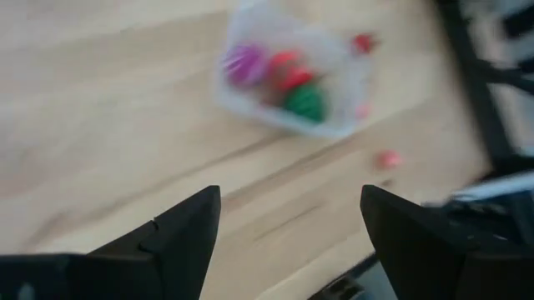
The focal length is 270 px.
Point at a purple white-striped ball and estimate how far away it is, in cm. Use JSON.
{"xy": [245, 61], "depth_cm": 33.8}
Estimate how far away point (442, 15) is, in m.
0.545
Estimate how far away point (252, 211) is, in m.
0.366
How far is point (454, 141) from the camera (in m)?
0.530
